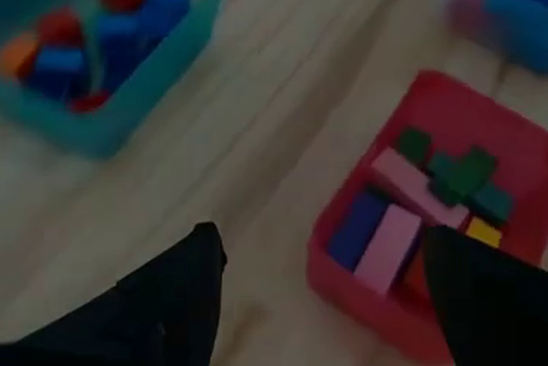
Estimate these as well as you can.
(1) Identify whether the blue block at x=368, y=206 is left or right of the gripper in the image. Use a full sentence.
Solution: Compared with the jaws, the blue block at x=368, y=206 is off to the right.
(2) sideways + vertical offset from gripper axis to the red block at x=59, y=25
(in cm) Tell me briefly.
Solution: Shift 18.5 cm to the left and 3.1 cm up.
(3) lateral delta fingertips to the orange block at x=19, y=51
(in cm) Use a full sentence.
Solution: The side offset from the fingertips to the orange block at x=19, y=51 works out to 20.7 cm to the left.
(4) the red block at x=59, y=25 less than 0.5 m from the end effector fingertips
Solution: Yes.
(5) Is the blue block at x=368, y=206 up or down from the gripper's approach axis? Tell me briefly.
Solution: You'd move down.
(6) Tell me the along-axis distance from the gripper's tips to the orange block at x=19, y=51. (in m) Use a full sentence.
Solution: Along where the gripper points, the separation between its tips and the orange block at x=19, y=51 is 0.263 m.
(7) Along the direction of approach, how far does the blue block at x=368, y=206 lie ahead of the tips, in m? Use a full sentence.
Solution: For the fingertips to be even with the blue block at x=368, y=206, the arm must advance 0.218 m.
